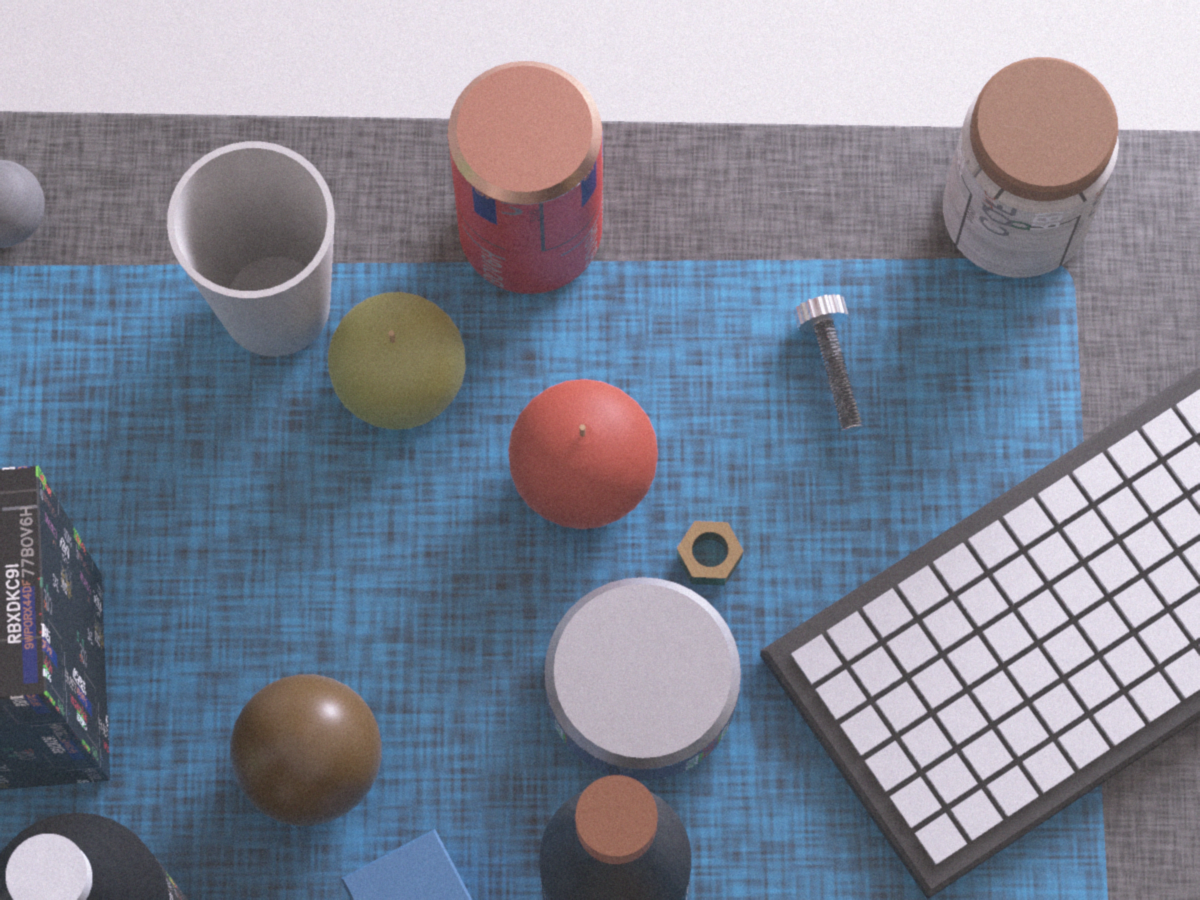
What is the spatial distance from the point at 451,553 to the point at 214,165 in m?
0.204

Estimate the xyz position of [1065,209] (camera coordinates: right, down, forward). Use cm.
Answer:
(20.2, -10.4, 141.1)

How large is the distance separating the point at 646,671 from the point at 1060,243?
0.882 ft

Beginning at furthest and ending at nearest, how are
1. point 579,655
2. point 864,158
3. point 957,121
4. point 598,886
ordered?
point 957,121
point 864,158
point 579,655
point 598,886

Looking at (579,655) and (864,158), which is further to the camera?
(864,158)

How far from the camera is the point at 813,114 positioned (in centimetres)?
251.5

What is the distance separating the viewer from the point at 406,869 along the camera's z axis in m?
1.372

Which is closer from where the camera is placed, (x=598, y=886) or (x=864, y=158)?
(x=598, y=886)

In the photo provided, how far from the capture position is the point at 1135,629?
143.3 cm

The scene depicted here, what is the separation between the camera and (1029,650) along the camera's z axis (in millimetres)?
1431

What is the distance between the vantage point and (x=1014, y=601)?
1.434 metres

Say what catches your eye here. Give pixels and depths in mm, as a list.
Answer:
- can [527, 176]: 1380 mm
- nut [715, 534]: 1450 mm

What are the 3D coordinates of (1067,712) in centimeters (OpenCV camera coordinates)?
(20.4, 11.5, 142.0)

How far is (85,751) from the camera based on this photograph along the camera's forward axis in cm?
136.6

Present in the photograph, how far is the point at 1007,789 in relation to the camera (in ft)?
4.625

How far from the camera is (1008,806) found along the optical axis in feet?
4.618

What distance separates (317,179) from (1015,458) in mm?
340

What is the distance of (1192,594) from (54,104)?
1321 millimetres
